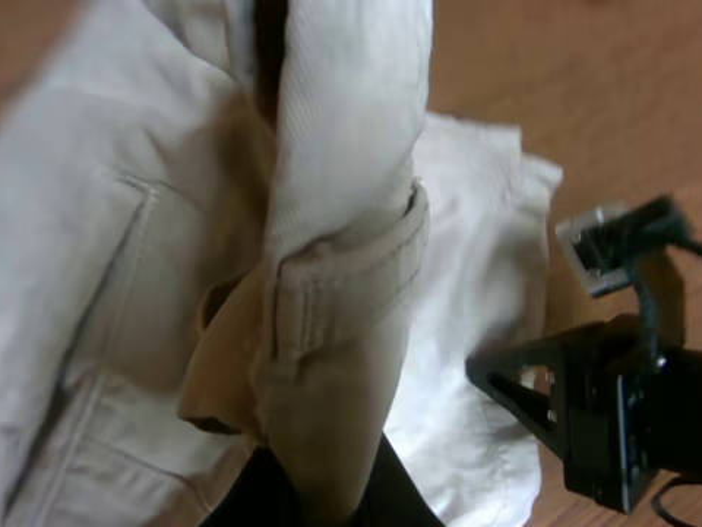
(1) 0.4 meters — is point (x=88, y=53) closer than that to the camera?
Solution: Yes
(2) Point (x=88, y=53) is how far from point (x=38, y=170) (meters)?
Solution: 0.069
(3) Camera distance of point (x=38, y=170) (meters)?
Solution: 0.240
